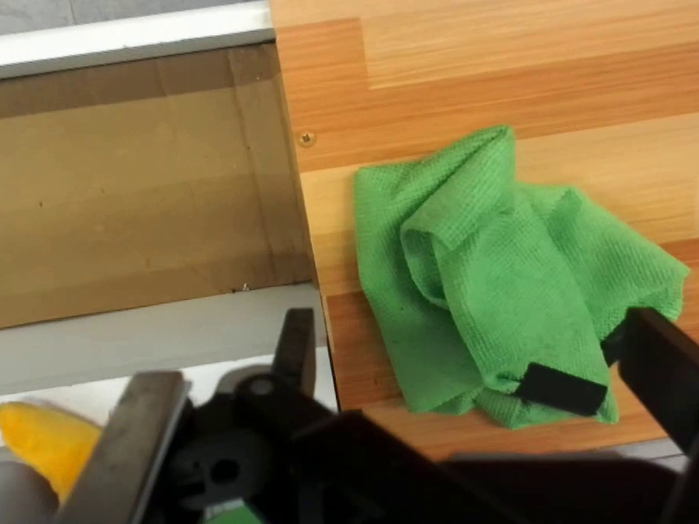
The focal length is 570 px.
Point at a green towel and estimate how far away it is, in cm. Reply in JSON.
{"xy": [505, 270], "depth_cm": 21.2}
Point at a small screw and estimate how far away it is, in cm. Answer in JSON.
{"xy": [261, 387], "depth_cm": 11.2}
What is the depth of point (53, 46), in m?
0.25
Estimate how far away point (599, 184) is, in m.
0.25
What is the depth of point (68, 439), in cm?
29.8
